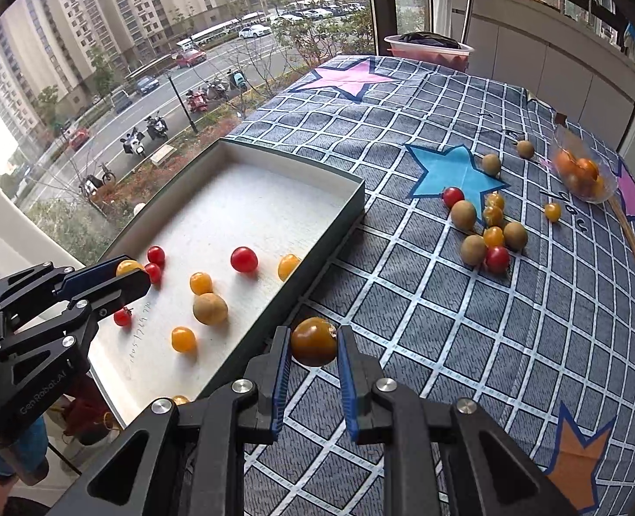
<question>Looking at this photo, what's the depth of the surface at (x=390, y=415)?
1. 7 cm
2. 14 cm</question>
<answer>1</answer>
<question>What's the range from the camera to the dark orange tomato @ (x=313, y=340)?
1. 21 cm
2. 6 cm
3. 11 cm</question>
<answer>3</answer>
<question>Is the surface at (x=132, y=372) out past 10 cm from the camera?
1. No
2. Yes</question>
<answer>2</answer>
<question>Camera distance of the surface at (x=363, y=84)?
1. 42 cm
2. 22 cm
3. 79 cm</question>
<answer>1</answer>
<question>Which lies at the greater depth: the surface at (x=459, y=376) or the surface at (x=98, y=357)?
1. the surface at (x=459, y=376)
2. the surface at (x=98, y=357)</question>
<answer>2</answer>
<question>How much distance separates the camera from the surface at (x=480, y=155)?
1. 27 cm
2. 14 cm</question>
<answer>1</answer>
